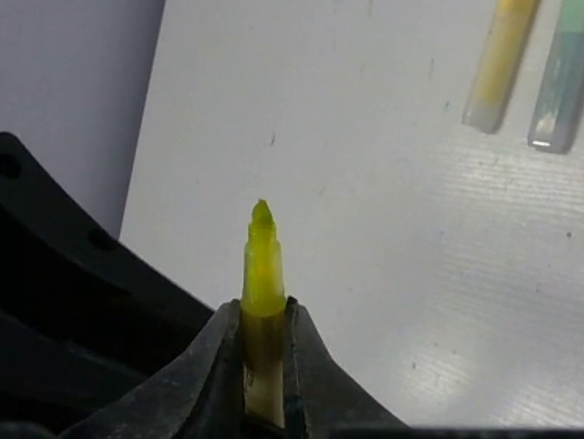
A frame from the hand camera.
How far away from the viewer does the point at (156, 249) sit? (in inches) Roughly is fine.
27 inches.
The point at (183, 57) or the point at (238, 411): which one is farther away from the camera?
The point at (183, 57).
Is it the point at (473, 55) or the point at (228, 174) that's closer to the camera?
The point at (473, 55).
From where the camera sits, does the point at (236, 192) lie nearer than the point at (566, 152)?
No.
